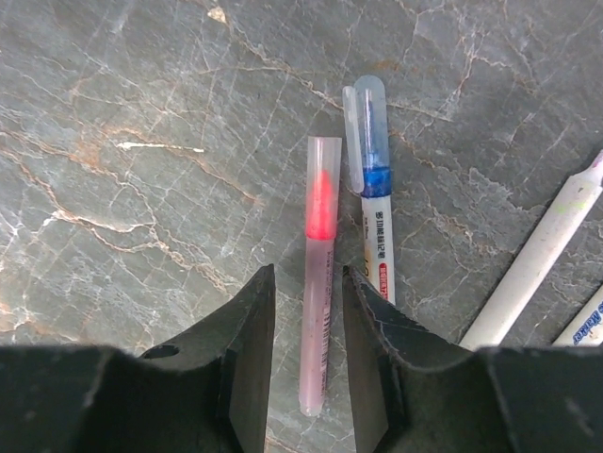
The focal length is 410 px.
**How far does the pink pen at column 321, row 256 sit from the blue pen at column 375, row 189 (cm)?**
3.3

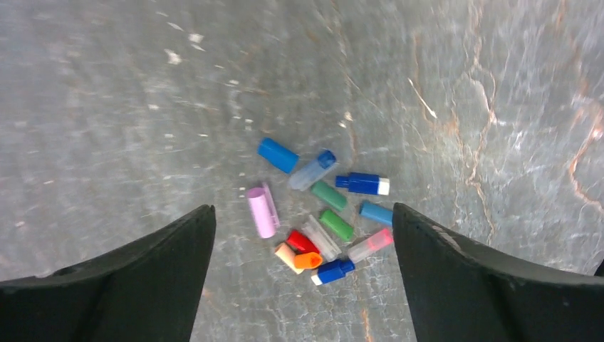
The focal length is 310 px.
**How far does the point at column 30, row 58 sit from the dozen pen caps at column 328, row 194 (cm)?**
27.8

